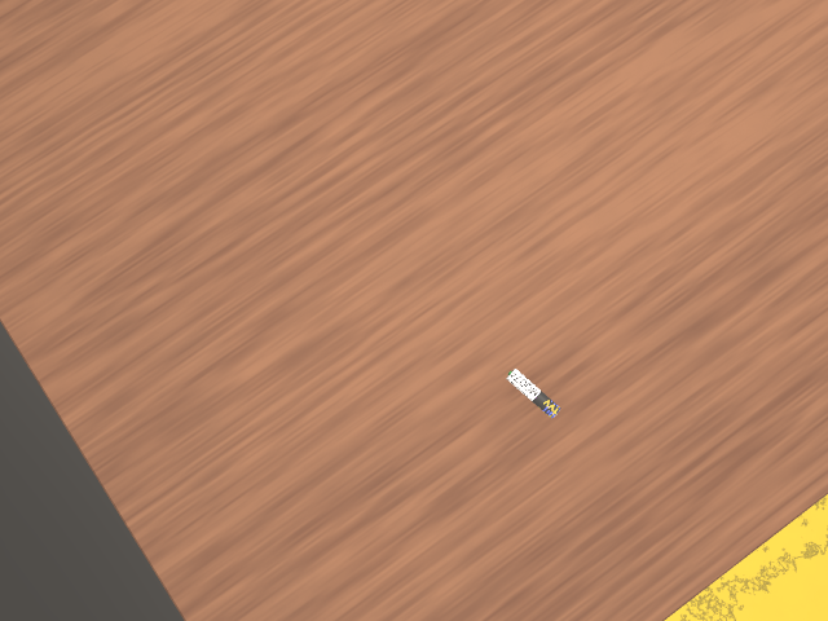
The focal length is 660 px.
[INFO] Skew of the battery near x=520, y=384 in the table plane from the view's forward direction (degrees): 47 degrees
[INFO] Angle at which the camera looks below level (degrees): 81 degrees
